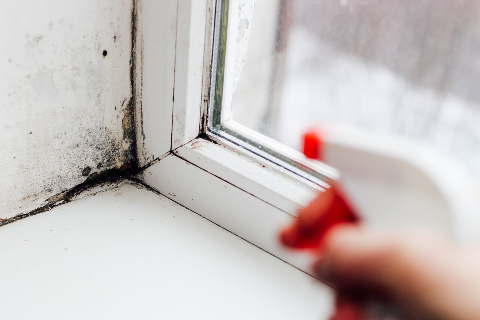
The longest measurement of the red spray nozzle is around 1.7 cm.
